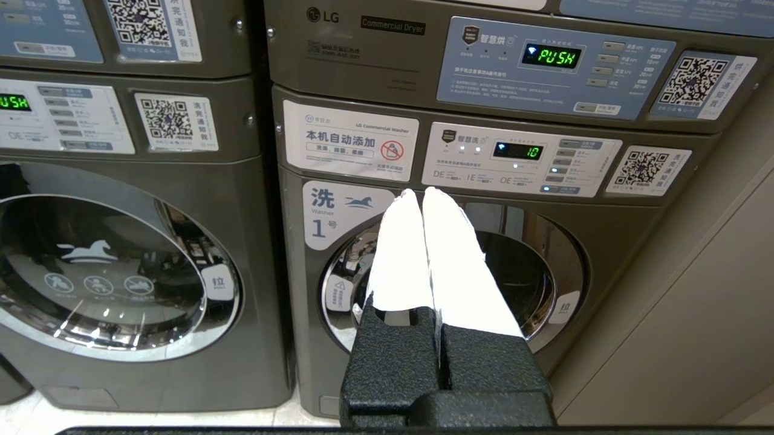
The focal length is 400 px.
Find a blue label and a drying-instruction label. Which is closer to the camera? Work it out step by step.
Blue label: at (46, 32), depth ≈ 47.0 cm
Drying-instruction label: at (351, 142), depth ≈ 56.8 cm
Comparison: 47.0 < 56.8
Answer: blue label
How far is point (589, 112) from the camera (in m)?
0.530
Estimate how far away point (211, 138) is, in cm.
58.6
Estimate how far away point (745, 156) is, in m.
0.616
